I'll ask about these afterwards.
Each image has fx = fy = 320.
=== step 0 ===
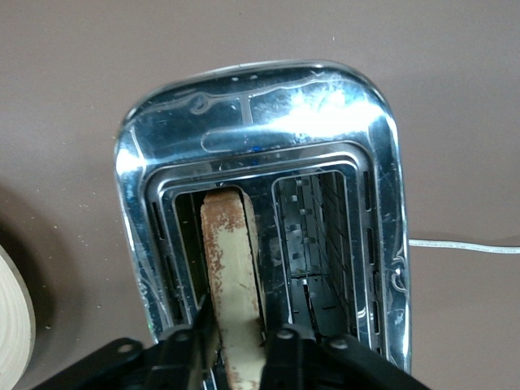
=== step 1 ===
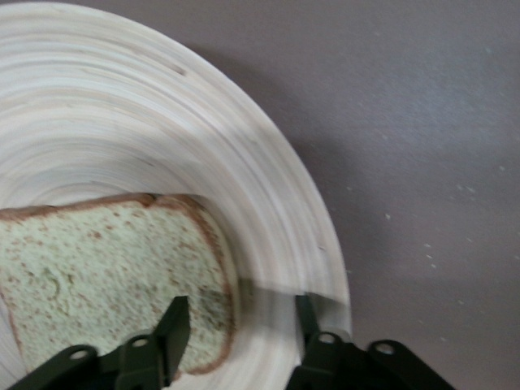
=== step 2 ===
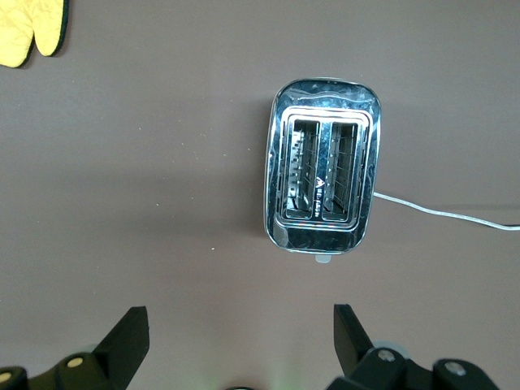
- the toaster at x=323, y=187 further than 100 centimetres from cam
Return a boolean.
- False
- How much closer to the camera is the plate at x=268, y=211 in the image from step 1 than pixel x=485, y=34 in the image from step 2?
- 40.9 centimetres
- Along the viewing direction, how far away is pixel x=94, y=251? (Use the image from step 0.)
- 36.3 centimetres
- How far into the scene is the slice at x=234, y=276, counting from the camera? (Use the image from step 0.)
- 14.3 centimetres
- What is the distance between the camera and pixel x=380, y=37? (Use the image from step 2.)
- 57.0 centimetres
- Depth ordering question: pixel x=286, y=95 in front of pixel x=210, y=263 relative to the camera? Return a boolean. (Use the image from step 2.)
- True
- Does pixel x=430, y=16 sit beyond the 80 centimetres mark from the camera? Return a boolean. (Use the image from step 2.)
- False
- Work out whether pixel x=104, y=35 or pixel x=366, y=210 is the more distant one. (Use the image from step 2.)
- Pixel x=104, y=35
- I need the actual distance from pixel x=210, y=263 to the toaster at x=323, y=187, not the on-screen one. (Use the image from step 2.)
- 32.9 centimetres
